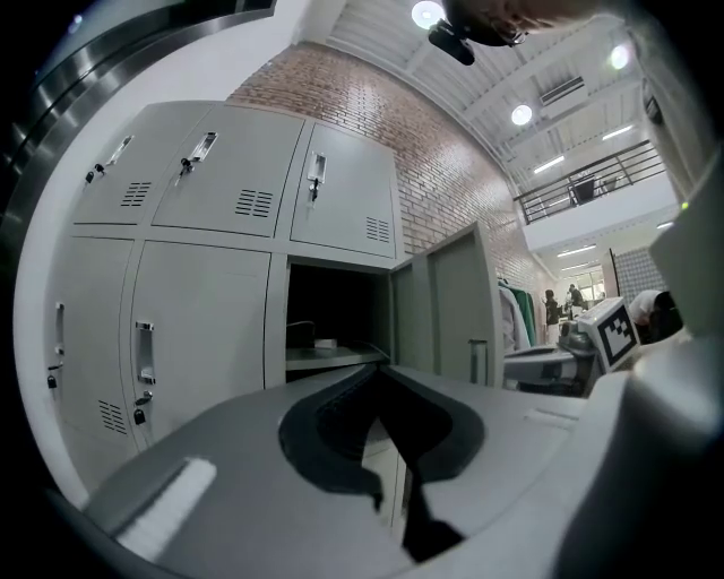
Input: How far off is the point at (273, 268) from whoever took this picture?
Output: Approximately 289 millimetres.
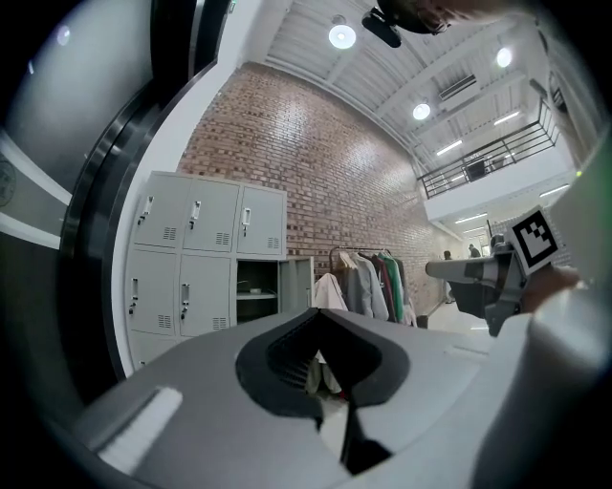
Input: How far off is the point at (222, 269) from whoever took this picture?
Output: Approximately 675 millimetres.
